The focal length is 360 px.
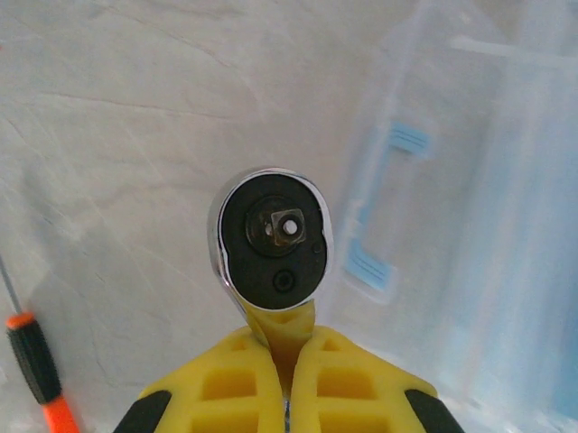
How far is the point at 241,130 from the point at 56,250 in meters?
0.125

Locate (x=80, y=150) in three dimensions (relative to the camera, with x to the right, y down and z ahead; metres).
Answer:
(-0.108, -0.036, 0.187)

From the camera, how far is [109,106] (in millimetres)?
192

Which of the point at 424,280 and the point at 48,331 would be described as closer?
the point at 48,331

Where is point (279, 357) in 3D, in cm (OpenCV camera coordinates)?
(-0.1, 3.1, 7.8)

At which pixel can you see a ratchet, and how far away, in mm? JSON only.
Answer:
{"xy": [271, 236], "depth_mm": 78}

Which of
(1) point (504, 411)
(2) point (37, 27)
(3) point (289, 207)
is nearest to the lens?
(3) point (289, 207)

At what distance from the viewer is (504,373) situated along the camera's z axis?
1.218 ft

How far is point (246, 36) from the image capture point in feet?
0.745

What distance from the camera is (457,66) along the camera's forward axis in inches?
12.64

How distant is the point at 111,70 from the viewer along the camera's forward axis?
192 millimetres

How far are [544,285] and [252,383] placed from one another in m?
0.452

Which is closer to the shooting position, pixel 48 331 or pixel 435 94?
pixel 48 331

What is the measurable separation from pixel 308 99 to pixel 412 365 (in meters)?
0.239

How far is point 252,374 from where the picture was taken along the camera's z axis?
0.070 m

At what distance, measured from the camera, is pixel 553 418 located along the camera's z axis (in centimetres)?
41.8

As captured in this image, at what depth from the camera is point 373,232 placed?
0.280 meters

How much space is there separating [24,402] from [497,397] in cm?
41.3
